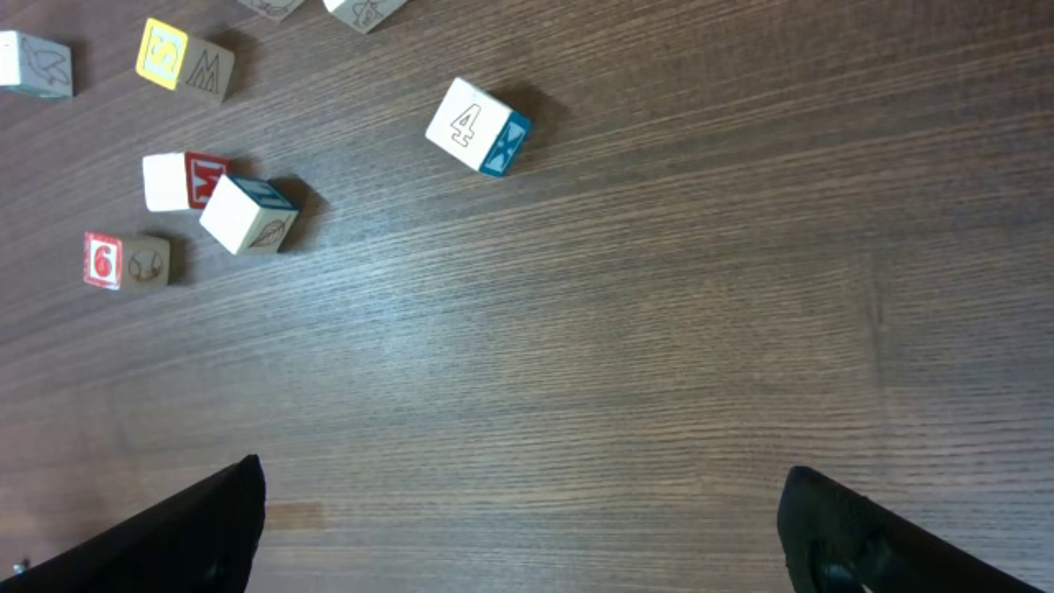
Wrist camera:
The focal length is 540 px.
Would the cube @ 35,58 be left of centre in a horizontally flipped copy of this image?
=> no
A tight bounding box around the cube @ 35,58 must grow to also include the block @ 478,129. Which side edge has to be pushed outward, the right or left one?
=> right
